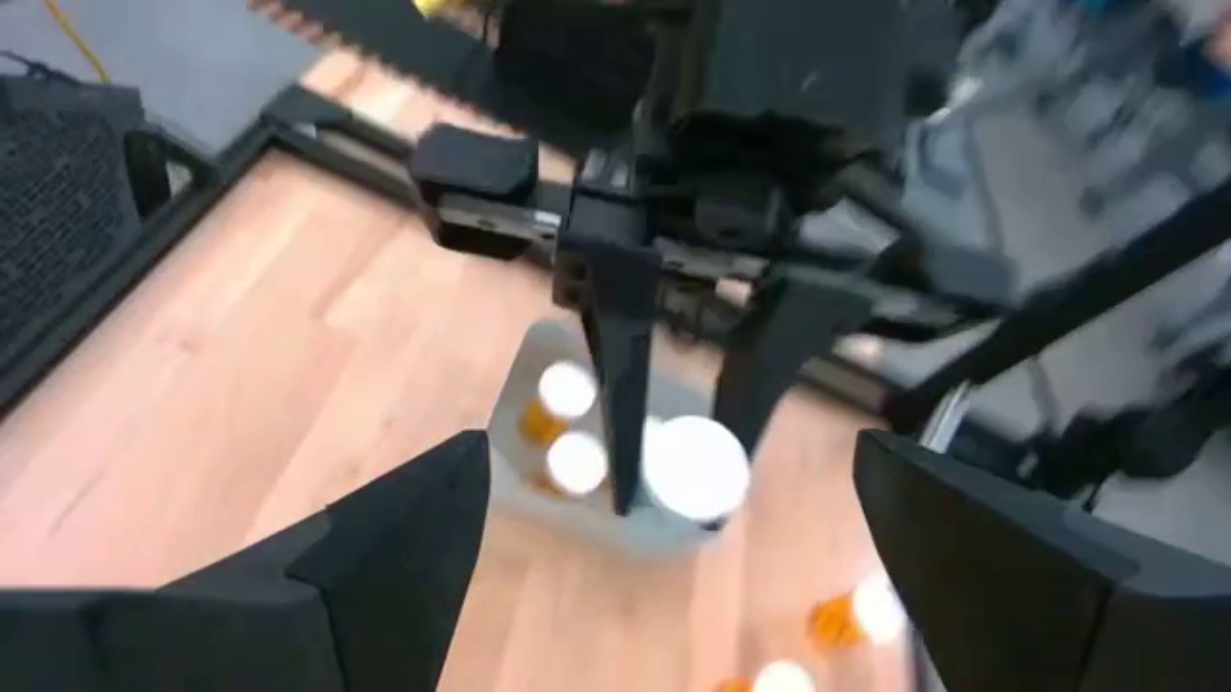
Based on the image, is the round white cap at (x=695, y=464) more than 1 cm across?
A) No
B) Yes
B

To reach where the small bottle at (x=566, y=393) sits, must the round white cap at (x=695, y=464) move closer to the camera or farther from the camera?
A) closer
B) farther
B

